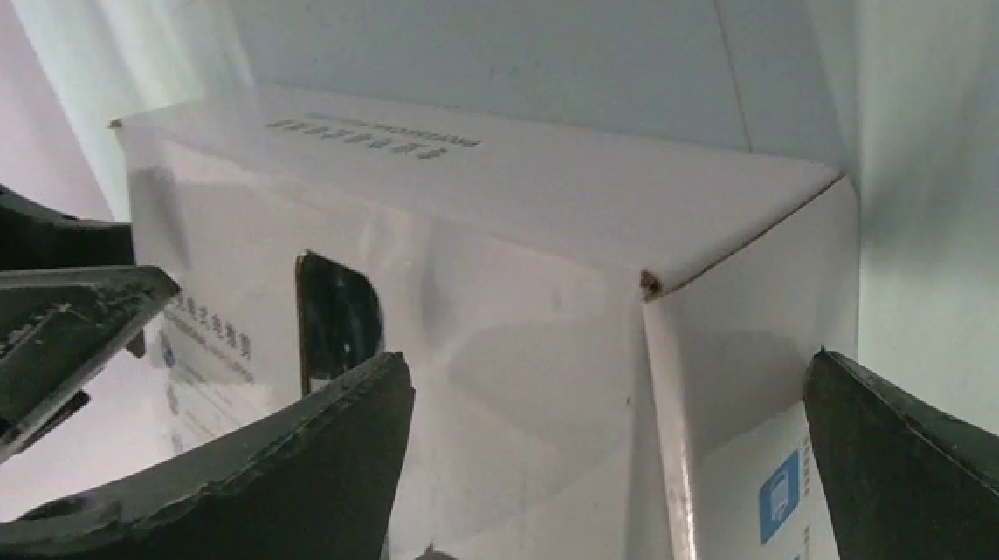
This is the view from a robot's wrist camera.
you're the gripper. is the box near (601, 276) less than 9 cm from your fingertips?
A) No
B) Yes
B
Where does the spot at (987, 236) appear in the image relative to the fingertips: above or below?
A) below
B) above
B
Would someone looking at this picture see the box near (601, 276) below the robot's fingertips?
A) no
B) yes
A
